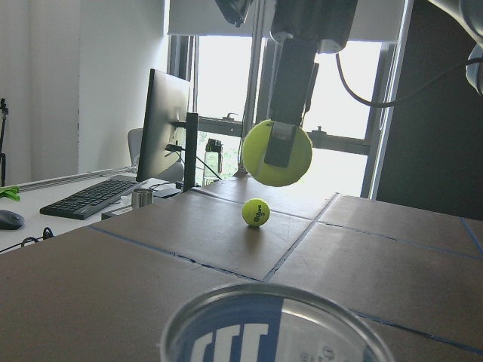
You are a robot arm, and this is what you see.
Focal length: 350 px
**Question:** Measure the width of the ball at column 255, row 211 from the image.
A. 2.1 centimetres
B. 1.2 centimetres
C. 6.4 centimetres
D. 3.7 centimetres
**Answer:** C

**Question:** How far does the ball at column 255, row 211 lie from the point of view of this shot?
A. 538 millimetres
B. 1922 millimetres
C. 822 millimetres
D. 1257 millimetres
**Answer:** C

